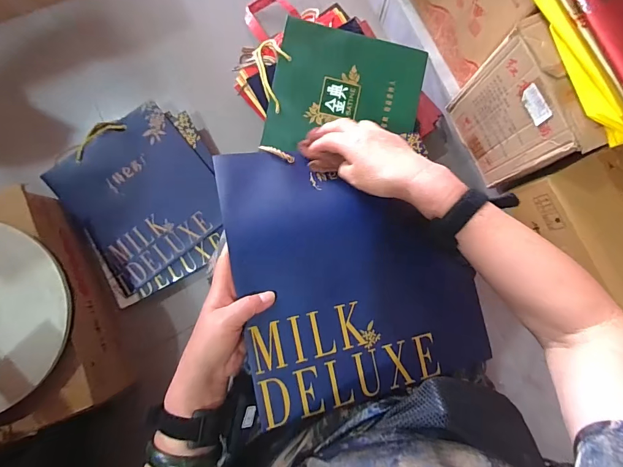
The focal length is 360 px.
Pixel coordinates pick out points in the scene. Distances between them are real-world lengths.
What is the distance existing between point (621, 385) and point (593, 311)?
5.8 cm

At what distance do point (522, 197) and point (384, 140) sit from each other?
0.44m

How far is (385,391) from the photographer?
415 millimetres

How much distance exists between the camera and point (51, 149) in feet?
2.95

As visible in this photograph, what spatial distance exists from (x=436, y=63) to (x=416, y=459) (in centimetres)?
80.5

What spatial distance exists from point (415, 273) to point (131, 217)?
65.2 cm

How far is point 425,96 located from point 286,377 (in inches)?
29.01

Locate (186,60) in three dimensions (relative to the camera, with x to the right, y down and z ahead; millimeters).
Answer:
(-311, -435, 939)

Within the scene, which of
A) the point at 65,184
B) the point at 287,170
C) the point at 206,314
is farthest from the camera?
the point at 65,184

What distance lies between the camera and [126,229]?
82.1 centimetres

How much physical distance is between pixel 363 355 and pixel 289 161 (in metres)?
0.26

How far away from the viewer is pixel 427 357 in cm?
42.5

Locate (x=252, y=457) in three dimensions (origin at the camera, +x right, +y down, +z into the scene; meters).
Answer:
(-0.071, 0.278, 0.457)

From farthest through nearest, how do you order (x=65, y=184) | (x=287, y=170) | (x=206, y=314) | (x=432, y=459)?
(x=65, y=184) → (x=287, y=170) → (x=206, y=314) → (x=432, y=459)

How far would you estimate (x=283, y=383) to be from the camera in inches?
15.57

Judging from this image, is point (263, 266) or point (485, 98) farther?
point (485, 98)

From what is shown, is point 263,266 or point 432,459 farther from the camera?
point 263,266

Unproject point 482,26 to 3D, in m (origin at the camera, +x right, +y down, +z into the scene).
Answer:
(0.323, -0.390, 0.658)

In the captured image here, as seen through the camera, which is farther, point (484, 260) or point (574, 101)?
point (574, 101)

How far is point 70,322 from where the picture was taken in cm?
66.2

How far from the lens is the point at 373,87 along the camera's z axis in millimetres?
803

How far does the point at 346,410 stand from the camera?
40.8cm

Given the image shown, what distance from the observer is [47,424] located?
66.0 centimetres
